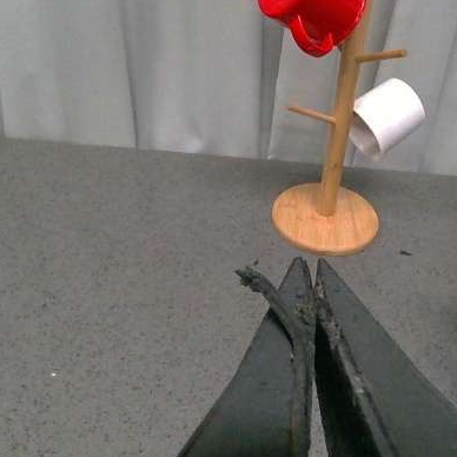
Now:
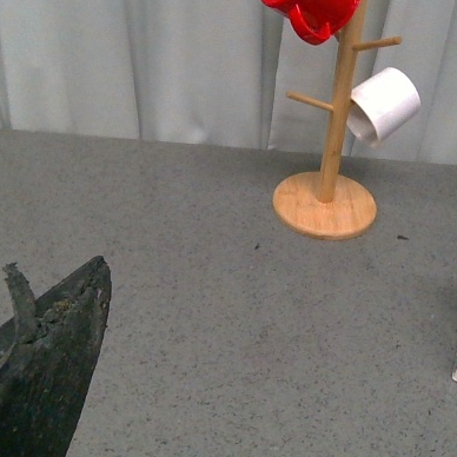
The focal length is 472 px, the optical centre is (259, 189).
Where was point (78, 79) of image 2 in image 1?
[73, 86]
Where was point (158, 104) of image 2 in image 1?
[155, 112]
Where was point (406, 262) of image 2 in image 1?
[410, 279]
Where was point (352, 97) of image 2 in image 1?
[355, 109]
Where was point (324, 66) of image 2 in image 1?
[326, 77]
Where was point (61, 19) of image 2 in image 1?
[56, 25]
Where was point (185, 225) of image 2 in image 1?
[182, 239]
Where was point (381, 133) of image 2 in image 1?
[383, 146]
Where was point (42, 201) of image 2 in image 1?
[35, 214]
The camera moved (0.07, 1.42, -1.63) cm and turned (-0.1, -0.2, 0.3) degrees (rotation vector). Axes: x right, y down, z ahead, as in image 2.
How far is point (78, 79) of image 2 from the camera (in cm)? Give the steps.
Same point in image 1: (73, 86)
Lens distortion: small
Without the rotation = (73, 86) rotated by (0.1, 0.2, -0.3) degrees = (74, 86)
Parallax in y = 86 - 79 = 7 px, too small to triangulate
Depth ≈ 67.7 cm
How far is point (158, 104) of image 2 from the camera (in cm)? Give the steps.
Same point in image 1: (155, 112)
Lens distortion: small
Without the rotation = (155, 112) rotated by (0.1, 0.2, -0.3) degrees = (156, 112)
Parallax in y = 112 - 104 = 8 px, too small to triangulate
Depth ≈ 69.4 cm
